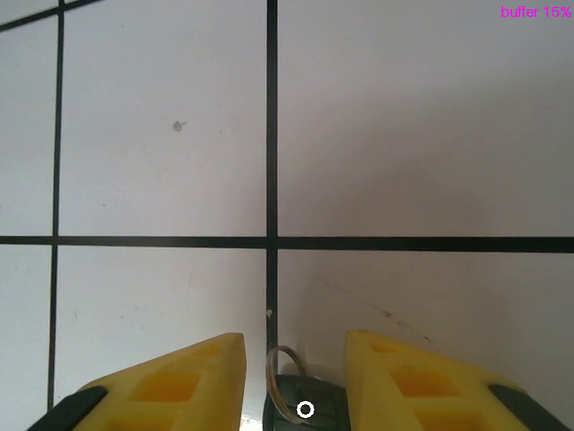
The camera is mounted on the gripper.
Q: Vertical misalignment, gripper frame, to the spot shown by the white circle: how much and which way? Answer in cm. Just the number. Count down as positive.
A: 2.5
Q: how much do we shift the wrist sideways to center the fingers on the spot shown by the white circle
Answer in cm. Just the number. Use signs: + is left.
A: -0.3
